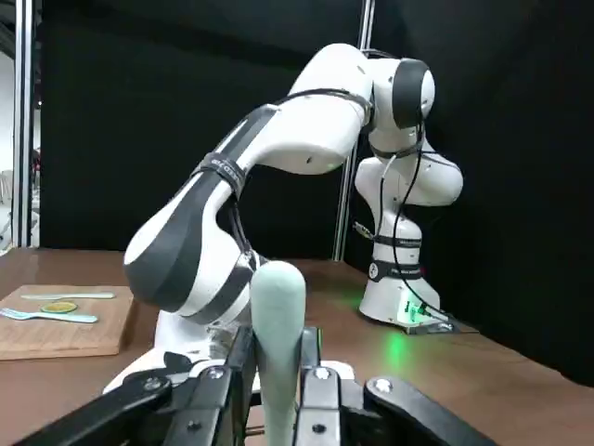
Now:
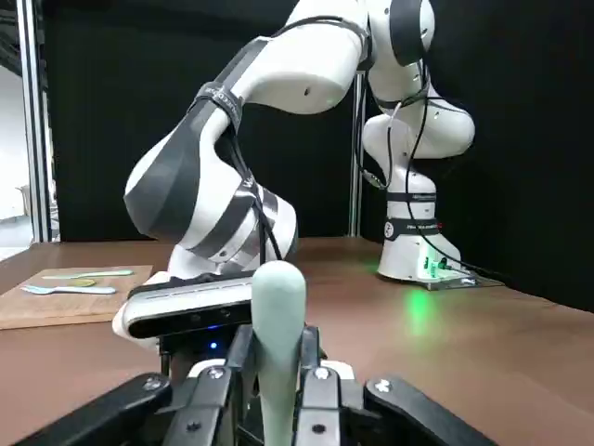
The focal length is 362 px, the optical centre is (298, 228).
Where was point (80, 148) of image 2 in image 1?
[69, 154]
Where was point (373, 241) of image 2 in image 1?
[356, 268]
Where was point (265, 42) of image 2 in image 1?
[273, 111]
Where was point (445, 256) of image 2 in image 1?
[425, 304]
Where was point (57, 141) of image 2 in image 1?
[45, 146]
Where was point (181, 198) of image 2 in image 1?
[182, 274]
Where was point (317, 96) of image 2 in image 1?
[319, 162]
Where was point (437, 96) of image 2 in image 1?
[431, 150]
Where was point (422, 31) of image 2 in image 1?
[423, 102]
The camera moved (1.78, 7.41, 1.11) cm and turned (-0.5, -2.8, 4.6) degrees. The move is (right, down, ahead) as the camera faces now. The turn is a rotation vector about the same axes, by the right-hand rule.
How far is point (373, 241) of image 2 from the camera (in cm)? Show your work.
Match in image 1: (356, 268)
Lens distortion: small
With the camera's turn undone = (356, 268) rotated by (0.5, 2.8, -4.6) degrees = (377, 260)
Parallax in y = 260 - 241 = 19 px
Pixels from centre = 260 - 228 = 32 px
Depth = (focal length * move down - pixels from centre * move ahead) / parallax = (362 * 7.41 - 32 * 1.11) / 19 = (2682.42 - 35.52) / 19 = 2646.9 / 19 = 139.3 cm
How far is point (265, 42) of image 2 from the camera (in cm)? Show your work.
Match in image 1: (273, 111)
Lens distortion: small
With the camera's turn undone = (273, 111) rotated by (0.5, 2.8, -4.6) degrees = (281, 110)
Parallax in y = 110 - 42 = 68 px
Pixels from centre = 110 - 228 = -118 px
Depth = (focal length * move down - pixels from centre * move ahead) / parallax = (362 * 7.41 - (-118) * 1.11) / 68 = (2682.42 - (-130.98)) / 68 = 2813.4 / 68 = 41.4 cm
